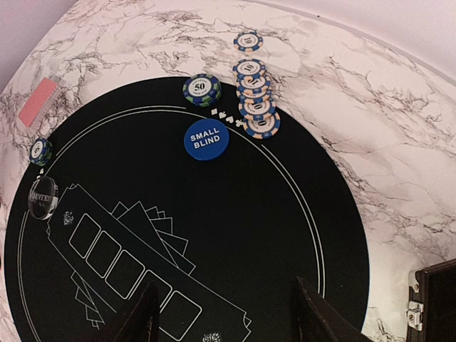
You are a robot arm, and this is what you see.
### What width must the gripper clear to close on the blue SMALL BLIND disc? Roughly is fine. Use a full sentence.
In reality, the blue SMALL BLIND disc is 0.05m wide.

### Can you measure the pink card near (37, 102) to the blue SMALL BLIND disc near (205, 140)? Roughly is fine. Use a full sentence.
A string stretched from the pink card to the blue SMALL BLIND disc would measure 0.32m.

